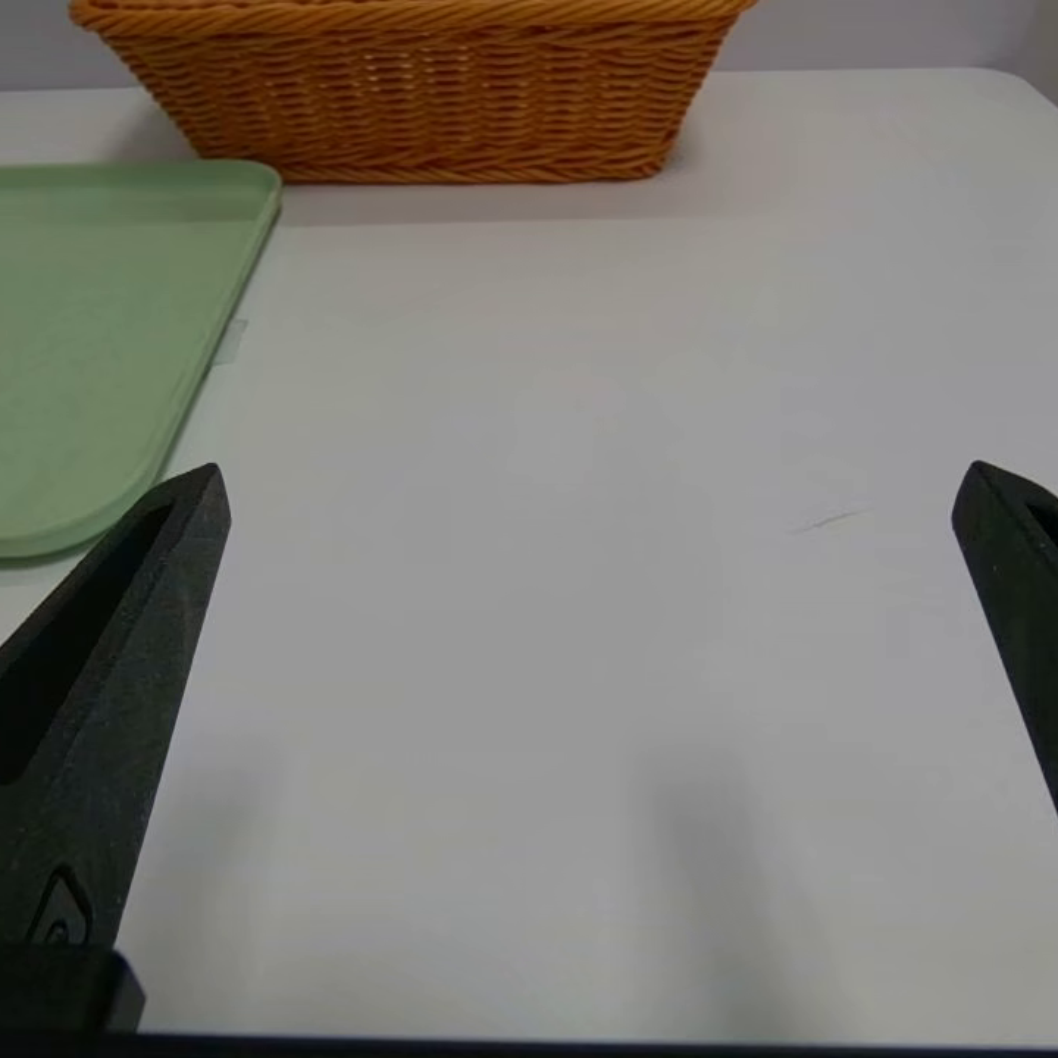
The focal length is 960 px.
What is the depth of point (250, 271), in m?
0.39
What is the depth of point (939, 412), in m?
0.30
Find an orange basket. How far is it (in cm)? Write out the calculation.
Position in the image: (344, 90)
Opposite edges: (150, 91), (695, 91)
Apparent span = 695 - 150 = 545 px
Real span ≈ 23.7 cm
Distance = focal length * real span / apparent span = 960 * 23.7 / 545 = 41.7 cm
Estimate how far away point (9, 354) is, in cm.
34.1
